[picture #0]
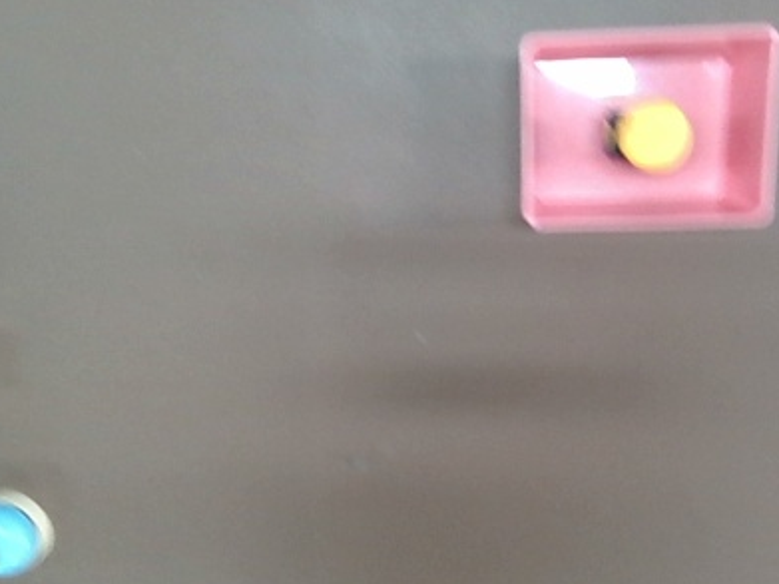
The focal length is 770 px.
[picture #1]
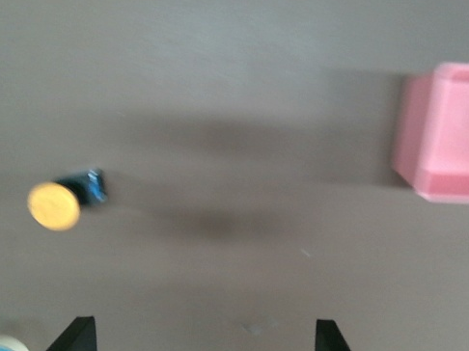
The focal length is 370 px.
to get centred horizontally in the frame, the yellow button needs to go right.
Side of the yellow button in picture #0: right.
